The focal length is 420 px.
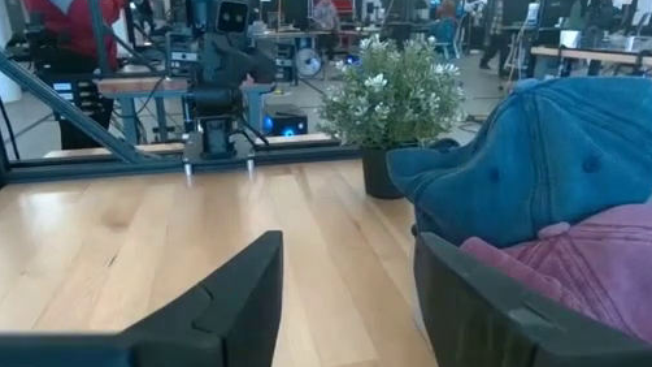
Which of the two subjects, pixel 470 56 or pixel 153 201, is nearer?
pixel 153 201

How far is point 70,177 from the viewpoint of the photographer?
70.6cm

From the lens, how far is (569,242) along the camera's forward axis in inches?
9.20

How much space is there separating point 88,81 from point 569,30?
351.6 cm

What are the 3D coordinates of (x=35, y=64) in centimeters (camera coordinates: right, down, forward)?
(-131.7, -53.9, 184.9)

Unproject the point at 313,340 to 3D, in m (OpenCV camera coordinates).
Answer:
(-0.011, 0.131, 0.351)

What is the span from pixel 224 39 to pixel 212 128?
0.635ft

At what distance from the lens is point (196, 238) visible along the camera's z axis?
0.514 metres

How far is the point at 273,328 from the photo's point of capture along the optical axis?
9.0 cm

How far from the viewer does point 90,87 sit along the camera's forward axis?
1974 millimetres

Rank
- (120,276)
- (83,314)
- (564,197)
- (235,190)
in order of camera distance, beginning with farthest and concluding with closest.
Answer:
(235,190) → (120,276) → (83,314) → (564,197)

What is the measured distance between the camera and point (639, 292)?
215mm

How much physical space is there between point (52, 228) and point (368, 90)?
1.477 feet

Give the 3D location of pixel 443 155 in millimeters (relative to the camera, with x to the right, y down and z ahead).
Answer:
(87, -21, 317)

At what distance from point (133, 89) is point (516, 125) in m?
1.962

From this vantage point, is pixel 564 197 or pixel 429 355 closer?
pixel 564 197

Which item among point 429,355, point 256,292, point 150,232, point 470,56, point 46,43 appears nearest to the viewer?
point 256,292

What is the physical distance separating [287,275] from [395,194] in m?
0.245

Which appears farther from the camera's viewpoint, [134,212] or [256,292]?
[134,212]

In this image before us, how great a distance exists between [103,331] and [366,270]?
263mm

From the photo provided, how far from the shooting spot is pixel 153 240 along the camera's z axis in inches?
20.05

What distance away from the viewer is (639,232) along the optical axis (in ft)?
0.734

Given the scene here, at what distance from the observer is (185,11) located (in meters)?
0.600
